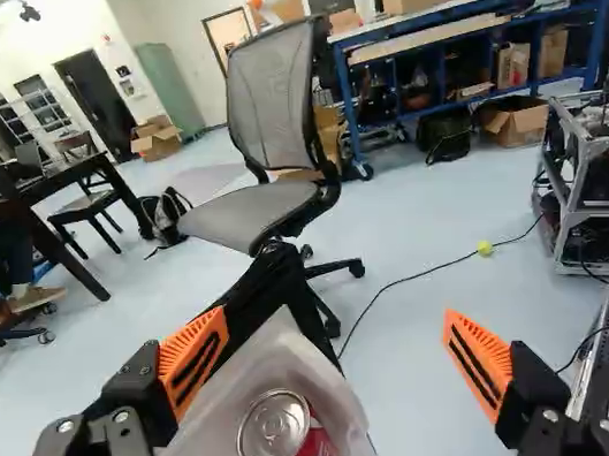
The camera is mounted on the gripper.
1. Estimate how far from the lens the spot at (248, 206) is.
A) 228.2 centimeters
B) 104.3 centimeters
B
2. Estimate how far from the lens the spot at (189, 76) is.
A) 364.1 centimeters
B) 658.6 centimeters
B
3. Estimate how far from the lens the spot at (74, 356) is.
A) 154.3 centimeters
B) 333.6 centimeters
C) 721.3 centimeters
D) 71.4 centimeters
A
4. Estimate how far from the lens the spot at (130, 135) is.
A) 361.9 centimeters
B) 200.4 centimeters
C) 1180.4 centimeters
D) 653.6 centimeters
D
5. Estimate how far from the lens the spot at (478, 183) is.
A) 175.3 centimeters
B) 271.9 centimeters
A
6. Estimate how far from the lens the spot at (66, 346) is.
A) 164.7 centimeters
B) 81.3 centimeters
A
